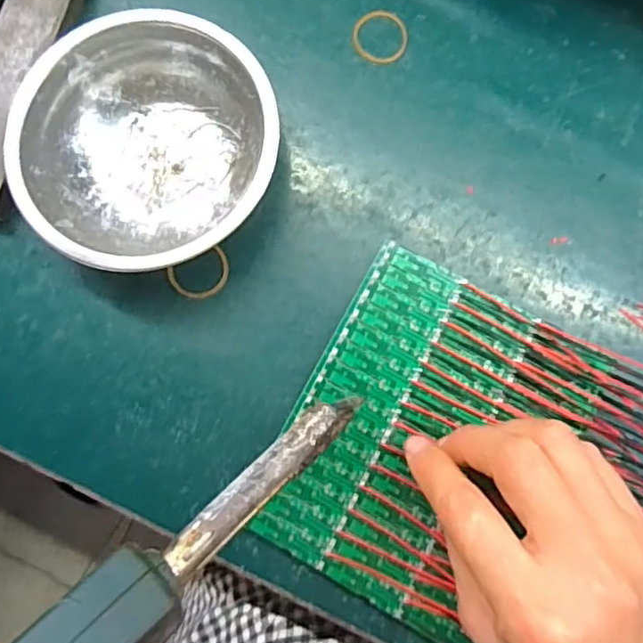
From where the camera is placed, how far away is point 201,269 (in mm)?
315

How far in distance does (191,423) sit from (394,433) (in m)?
0.100

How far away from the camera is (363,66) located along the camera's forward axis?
1.060 ft

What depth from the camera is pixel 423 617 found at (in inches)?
11.41

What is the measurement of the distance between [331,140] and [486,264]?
0.349 feet

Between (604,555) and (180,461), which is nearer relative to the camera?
(604,555)

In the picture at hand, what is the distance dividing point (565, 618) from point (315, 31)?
0.963ft

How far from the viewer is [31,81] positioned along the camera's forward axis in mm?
291

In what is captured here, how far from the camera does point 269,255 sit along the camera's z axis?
12.67 inches

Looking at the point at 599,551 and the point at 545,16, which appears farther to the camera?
the point at 545,16

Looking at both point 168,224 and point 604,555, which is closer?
point 604,555

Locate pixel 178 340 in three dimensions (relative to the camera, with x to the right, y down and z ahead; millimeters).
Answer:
(-72, 7, 319)

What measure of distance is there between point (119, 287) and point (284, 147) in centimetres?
11.3

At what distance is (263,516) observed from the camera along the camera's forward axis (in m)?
0.297

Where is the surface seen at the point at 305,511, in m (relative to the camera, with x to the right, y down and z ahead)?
(-0.007, 0.084, 0.297)

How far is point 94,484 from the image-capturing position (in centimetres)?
31.6

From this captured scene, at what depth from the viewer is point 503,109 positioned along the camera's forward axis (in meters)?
0.319

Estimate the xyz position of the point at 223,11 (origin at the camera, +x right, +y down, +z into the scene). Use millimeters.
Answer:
(-56, -178, 328)

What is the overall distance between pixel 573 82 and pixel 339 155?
0.449 ft

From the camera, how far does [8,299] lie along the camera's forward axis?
32.3 cm

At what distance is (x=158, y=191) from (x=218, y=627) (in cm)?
29.2
